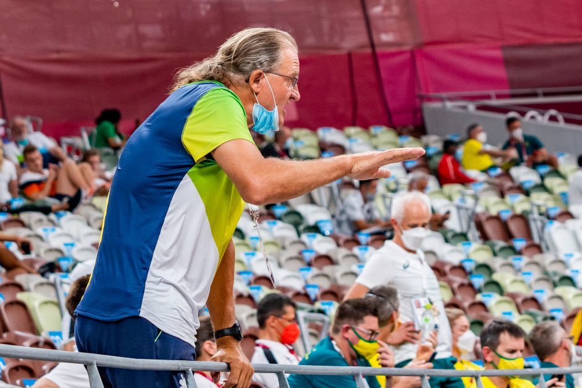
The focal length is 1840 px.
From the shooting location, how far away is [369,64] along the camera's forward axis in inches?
1145

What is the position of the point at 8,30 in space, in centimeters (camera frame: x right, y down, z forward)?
(-364, -211, 2364)

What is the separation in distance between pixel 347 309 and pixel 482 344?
1552 millimetres

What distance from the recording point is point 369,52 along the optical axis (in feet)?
95.4

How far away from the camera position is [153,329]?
4195mm

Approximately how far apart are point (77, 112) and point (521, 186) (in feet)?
19.7

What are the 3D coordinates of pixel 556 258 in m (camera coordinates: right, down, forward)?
(2.83, 0.69, 19.59)

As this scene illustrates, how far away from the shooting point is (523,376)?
9594mm

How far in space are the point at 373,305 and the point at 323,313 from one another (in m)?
4.81

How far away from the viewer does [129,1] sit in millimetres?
25047

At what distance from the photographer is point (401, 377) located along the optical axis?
8.12 meters

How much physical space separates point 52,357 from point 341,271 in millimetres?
12765

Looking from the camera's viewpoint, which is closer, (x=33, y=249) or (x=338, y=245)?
(x=33, y=249)

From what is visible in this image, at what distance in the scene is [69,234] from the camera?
15.8m

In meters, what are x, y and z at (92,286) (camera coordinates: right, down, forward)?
(-0.46, 0.22, 4.28)

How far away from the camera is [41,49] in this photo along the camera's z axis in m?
24.1

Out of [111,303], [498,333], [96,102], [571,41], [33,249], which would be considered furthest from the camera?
[571,41]

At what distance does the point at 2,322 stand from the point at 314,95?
57.1 feet

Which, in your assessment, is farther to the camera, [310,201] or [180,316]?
[310,201]

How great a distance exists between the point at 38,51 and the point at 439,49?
821 centimetres

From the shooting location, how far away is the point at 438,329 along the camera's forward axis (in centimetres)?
959

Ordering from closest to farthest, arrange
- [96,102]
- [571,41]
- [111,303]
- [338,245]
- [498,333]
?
[111,303]
[498,333]
[338,245]
[96,102]
[571,41]

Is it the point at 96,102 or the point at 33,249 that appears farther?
the point at 96,102
